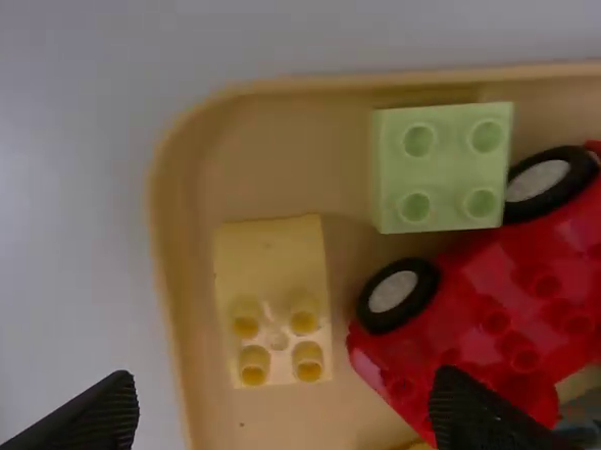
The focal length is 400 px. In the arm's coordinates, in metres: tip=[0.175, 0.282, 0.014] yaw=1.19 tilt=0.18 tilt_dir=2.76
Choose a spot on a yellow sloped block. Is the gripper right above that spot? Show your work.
Yellow sloped block: pixel (274, 301)
Where the gripper would land: (285, 348)
Offset right in the image ≈ -0.002 m
Offset up in the image ≈ 0.014 m
Image right, in the arm's axes = (cos(yaw), sin(yaw)) = (cos(1.19), sin(1.19)) = (0.372, 0.928)
Image up, in the arm's axes = (-sin(yaw), cos(yaw)) = (-0.928, 0.372)
Move = offset right × image right + offset up × image up = -0.002 × (0.372, 0.928) + 0.014 × (-0.928, 0.372) = (-0.014, 0.003) m
Goal = tip + move = (0.175, 0.282) + (-0.014, 0.003) = (0.161, 0.285) m
Distance to move = √((-0.014)² + 0.003²) = 0.014 m
Lined up (within 0.02 m)? 0.014 < 0.02, so yes
